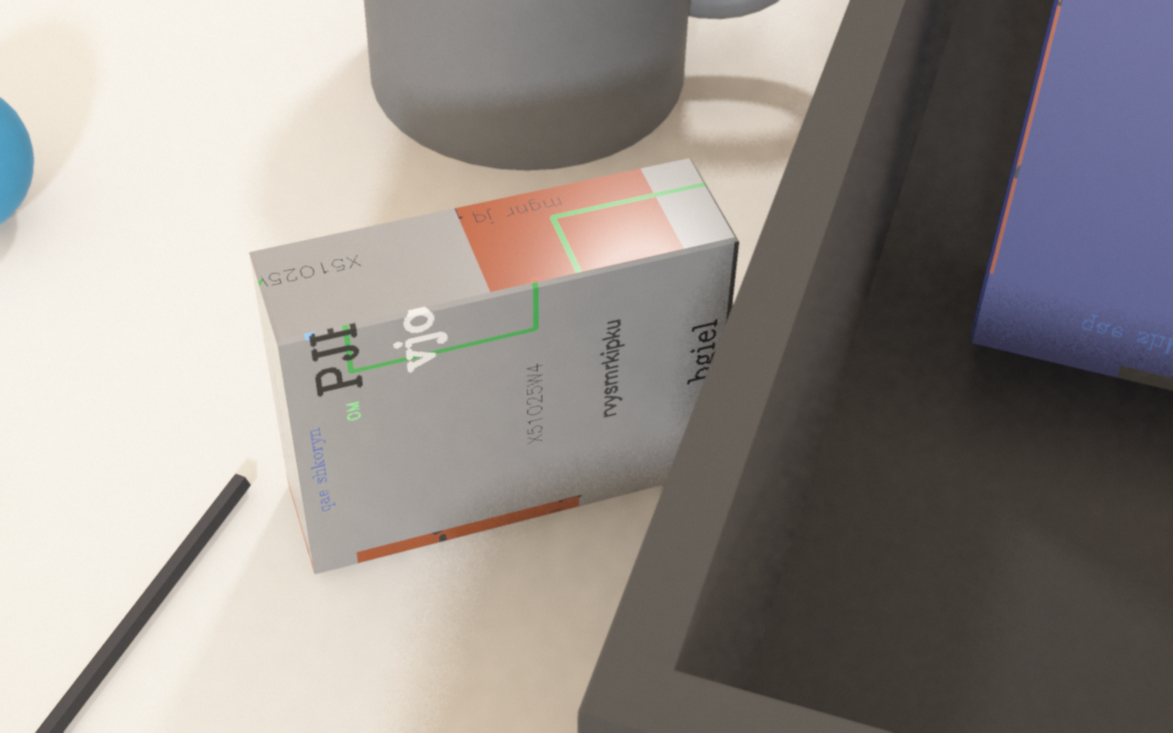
For the box @ (492, 357) versus the point at (312, 201), closer to the camera is the box @ (492, 357).
From where the picture was taken, the point at (929, 583) is about fifteen inches away.
The camera's distance to the point at (12, 268) comes out to eighteen inches.
Between the point at (838, 300) and the point at (534, 139), the object deeper in the scene is the point at (534, 139).
Of the point at (150, 93) and the point at (564, 505), the shallower in depth is the point at (564, 505).
The straight-line distance between the box @ (492, 357) and the point at (564, 505) is two inches.
